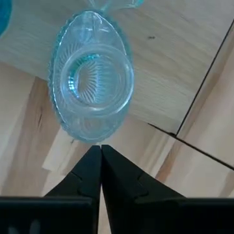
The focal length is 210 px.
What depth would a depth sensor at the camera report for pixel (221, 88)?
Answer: 0.268 meters
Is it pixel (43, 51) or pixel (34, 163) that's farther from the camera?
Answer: Pixel (34, 163)
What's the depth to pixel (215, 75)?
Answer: 0.262 meters
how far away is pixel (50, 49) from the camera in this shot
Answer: 0.159 meters
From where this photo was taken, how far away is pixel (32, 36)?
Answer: 0.152 meters
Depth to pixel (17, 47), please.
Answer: 0.151 meters
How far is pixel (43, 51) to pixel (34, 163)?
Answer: 0.123 meters
